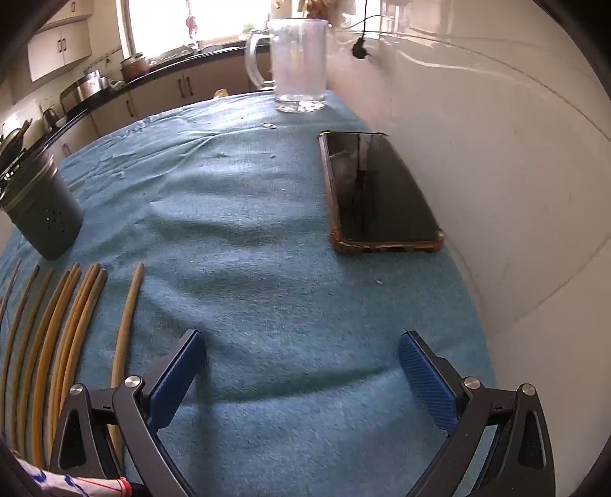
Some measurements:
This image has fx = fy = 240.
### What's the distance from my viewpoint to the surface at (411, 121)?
31.2 cm from the camera.

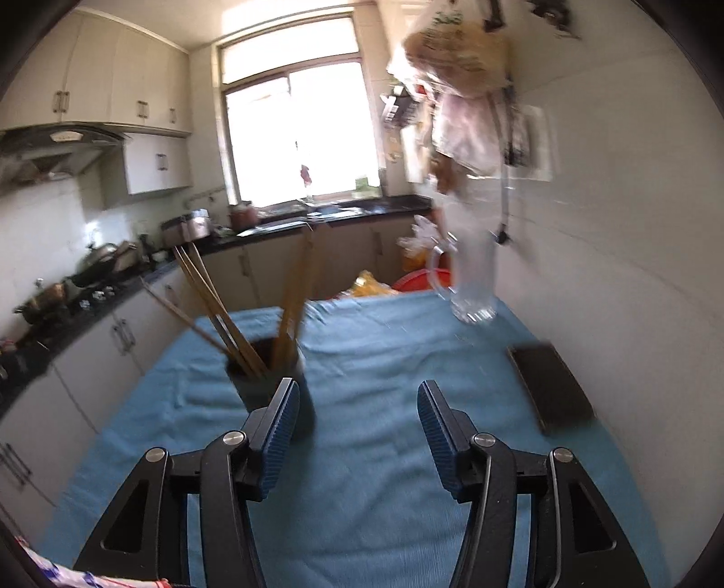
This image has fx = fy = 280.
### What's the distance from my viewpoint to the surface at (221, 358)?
45.3 cm from the camera.

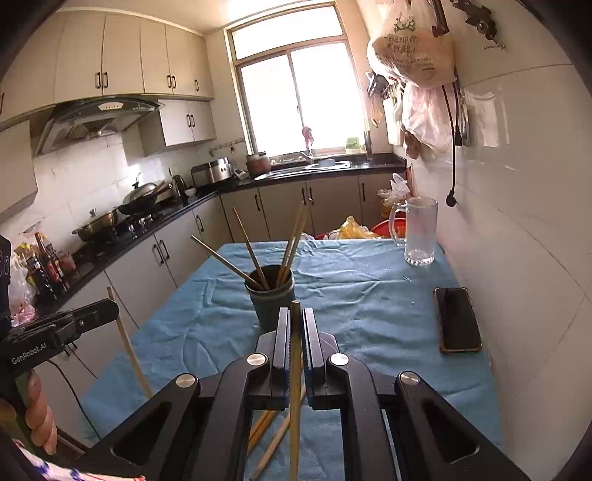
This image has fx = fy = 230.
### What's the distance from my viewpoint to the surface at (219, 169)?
165.1 cm from the camera.

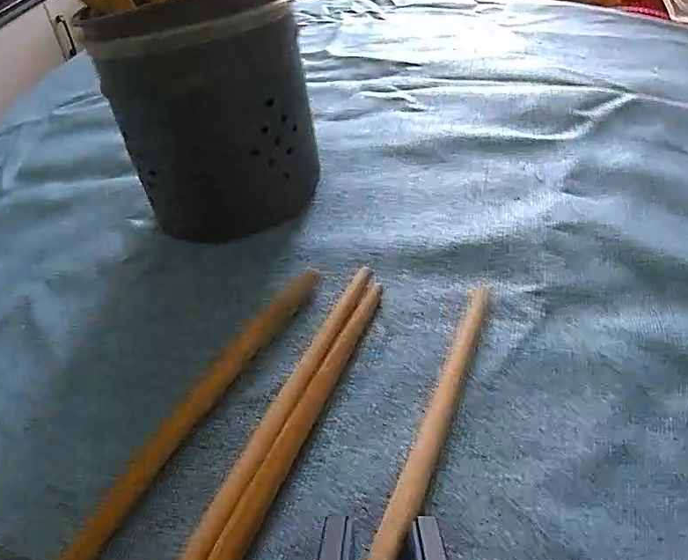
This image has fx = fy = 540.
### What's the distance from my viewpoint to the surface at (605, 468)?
12.3 cm from the camera.

